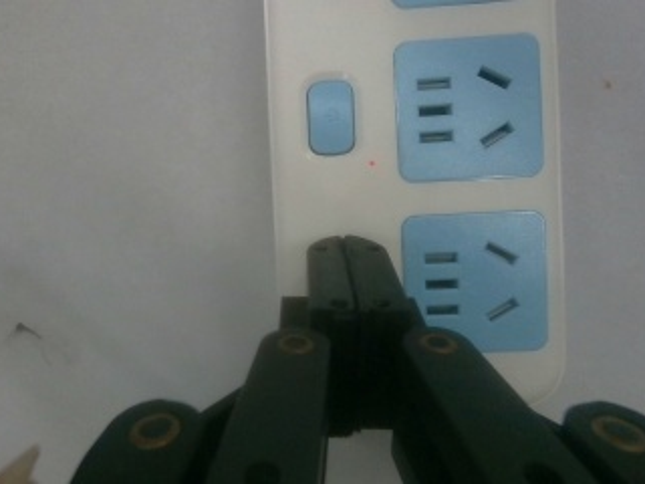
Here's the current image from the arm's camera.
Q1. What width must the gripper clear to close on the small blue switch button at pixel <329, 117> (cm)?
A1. 1.1 centimeters

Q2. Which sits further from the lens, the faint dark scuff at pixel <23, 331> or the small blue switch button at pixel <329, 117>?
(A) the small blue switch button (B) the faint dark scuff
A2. (B) the faint dark scuff

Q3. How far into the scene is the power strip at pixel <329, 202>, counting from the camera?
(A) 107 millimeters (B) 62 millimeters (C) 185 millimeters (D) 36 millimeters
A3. (A) 107 millimeters

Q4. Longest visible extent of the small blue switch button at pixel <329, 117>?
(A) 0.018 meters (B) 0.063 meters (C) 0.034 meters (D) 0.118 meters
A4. (A) 0.018 meters

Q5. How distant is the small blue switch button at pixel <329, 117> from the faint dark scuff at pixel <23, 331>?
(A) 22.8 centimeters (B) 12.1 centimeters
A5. (B) 12.1 centimeters

